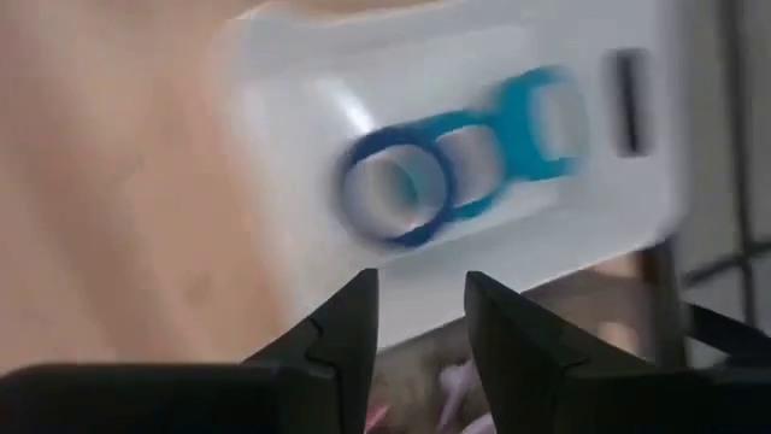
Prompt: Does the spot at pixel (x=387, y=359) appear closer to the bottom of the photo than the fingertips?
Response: Yes.

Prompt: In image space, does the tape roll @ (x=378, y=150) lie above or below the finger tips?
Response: Above.

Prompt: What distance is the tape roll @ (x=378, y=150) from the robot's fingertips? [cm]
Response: 9.4 centimeters.

